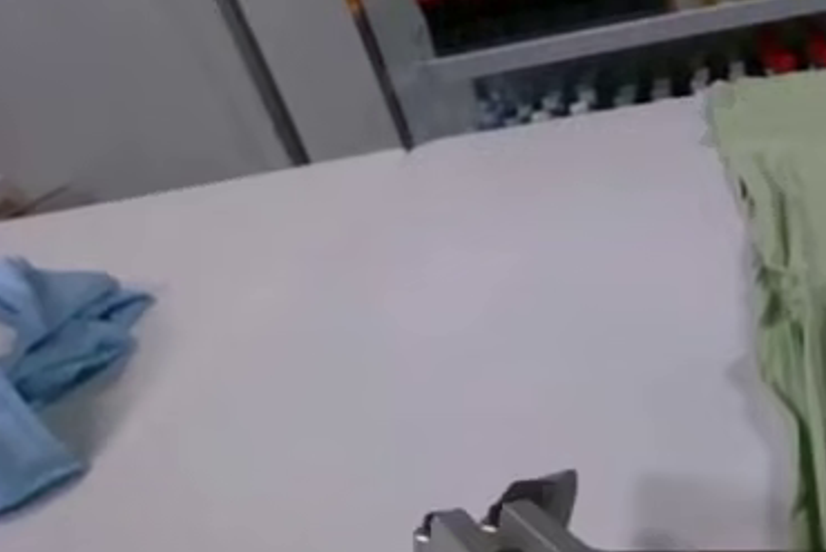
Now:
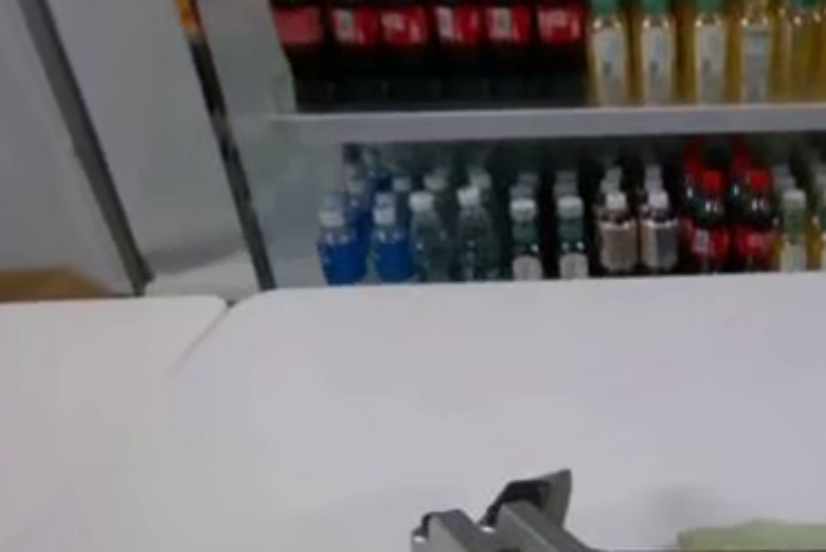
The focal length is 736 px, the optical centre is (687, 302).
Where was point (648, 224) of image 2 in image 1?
hidden
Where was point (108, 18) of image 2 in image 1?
[285, 16]
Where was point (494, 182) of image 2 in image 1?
[599, 95]
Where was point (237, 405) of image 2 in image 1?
[424, 195]
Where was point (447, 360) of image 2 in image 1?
[550, 159]
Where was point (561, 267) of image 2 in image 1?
hidden
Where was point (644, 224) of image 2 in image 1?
hidden
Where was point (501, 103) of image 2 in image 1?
[595, 22]
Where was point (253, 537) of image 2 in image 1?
[443, 243]
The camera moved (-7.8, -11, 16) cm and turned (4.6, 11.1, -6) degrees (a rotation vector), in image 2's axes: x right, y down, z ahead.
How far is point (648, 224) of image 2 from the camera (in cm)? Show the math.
Match in image 1: hidden, so can't triangulate
Depth ≈ 116.2 cm
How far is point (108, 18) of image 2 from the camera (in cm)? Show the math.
Match in image 1: (285, 16)
Lens distortion: too large to triangulate
Depth ≈ 148.0 cm
